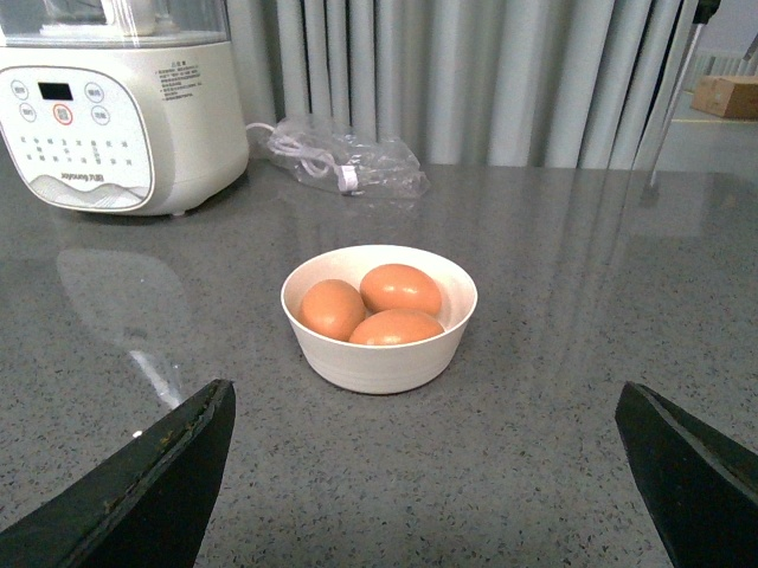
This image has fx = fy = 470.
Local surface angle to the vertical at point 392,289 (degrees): 50
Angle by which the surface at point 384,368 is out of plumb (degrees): 17
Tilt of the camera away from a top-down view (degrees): 60
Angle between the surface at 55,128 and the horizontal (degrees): 88
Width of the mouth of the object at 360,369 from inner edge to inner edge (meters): 0.112
